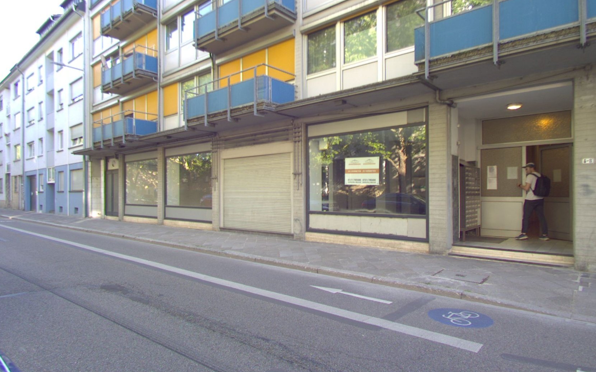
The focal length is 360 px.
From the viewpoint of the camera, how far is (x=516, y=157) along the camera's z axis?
362 inches

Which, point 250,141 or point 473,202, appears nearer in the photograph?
point 473,202

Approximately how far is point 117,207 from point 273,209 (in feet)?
37.2

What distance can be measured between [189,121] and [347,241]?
21.1ft

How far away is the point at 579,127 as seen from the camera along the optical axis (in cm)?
741

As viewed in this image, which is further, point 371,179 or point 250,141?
point 250,141

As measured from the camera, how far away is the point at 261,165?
1174 cm

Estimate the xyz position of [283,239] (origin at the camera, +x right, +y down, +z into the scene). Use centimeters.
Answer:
(-45, 157, 1080)

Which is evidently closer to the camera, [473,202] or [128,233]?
[473,202]

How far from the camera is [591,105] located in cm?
632

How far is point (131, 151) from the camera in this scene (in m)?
17.4

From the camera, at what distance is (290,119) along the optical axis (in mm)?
10734

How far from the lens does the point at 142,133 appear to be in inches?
596

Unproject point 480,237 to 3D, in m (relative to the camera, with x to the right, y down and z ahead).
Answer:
(4.64, 1.28, 9.22)

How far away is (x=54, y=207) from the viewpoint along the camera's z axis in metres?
25.1

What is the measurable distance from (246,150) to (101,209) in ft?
39.9

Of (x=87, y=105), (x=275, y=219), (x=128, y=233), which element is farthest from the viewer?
(x=87, y=105)

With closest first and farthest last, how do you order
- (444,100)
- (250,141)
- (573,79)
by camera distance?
1. (573,79)
2. (444,100)
3. (250,141)

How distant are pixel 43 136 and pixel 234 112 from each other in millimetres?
24280

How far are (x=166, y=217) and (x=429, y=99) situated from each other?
11.8 meters

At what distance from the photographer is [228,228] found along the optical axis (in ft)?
41.6

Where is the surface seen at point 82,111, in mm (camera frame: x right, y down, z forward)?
(-13162, -4461, 21523)

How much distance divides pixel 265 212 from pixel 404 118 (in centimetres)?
521
